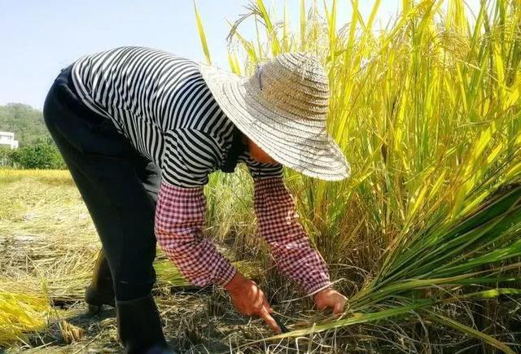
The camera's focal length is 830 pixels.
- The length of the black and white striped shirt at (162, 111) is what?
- Maybe 0.59 m.
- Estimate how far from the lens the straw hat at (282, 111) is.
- Depth: 2.08 m.
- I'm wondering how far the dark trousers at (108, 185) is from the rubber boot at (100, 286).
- Just about 0.56 m.
